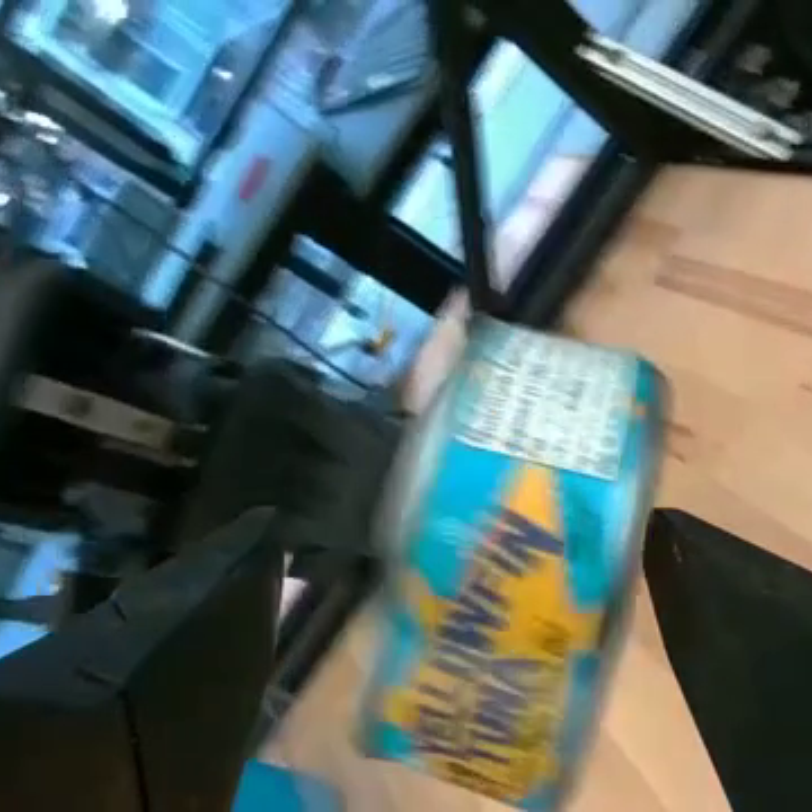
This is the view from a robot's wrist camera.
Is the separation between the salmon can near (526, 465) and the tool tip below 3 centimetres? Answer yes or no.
Yes.
